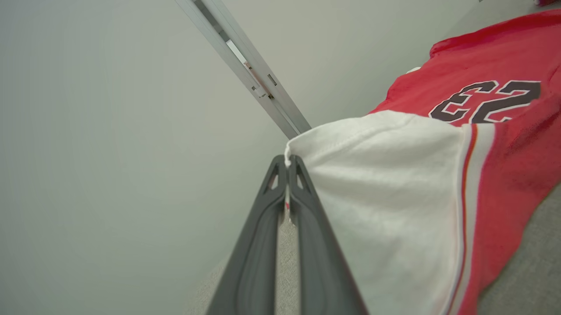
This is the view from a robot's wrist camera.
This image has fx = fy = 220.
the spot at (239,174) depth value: 0.618 m
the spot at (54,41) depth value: 0.416 m
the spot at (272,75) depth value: 0.584 m
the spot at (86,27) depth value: 0.431 m
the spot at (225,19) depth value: 0.514 m
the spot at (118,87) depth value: 0.474 m
